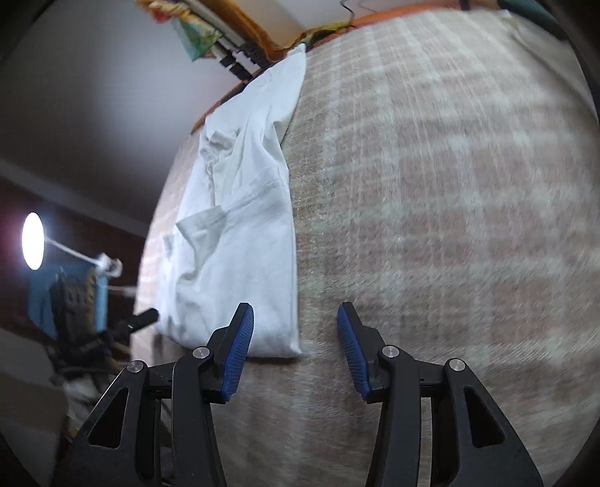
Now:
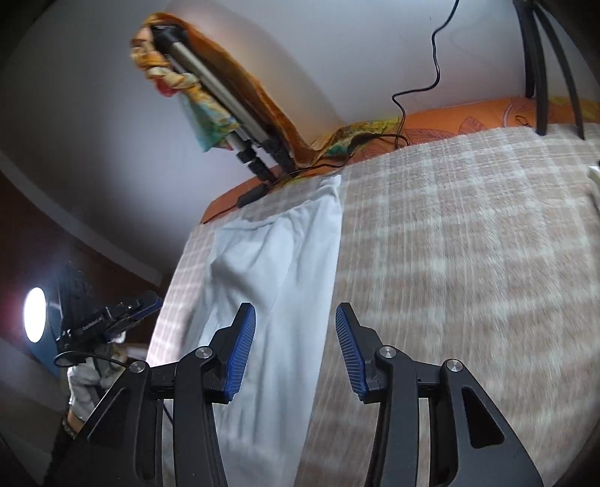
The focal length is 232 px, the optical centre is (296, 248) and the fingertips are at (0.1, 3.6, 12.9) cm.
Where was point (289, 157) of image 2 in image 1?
[264, 57]
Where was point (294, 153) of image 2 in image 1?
[268, 55]
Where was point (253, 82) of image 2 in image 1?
[231, 6]
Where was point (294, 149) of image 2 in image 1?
[268, 52]
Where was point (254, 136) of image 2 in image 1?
[234, 42]
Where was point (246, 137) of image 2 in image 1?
[227, 45]
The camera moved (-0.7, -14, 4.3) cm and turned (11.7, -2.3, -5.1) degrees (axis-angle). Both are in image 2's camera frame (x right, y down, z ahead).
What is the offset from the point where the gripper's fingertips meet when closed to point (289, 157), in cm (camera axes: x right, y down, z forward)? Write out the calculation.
Same point in image 1: (264, 57)
Lens distortion: too large to triangulate
Depth ≈ 31.3 cm
Right of the camera ≈ -1.0 cm
Down from the camera ≈ -13.0 cm
Offset = (right, down, depth) - fingertips = (-1.0, -13.0, 31.3) - (0.1, 3.6, 12.9) = (-1.1, -16.6, 18.4) cm
Is that point where the fingertips would close? no
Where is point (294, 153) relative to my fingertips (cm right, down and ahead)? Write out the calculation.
Same point in image 1: (268, 55)
Lens distortion: too large to triangulate
Depth ≈ 30.8 cm
Right of the camera ≈ -0.4 cm
Down from the camera ≈ -13.5 cm
Offset = (right, down, depth) - fingertips = (-0.4, -13.5, 30.8) - (0.1, 3.6, 12.9) = (-0.5, -17.1, 17.9) cm
Is that point where the fingertips would close? no
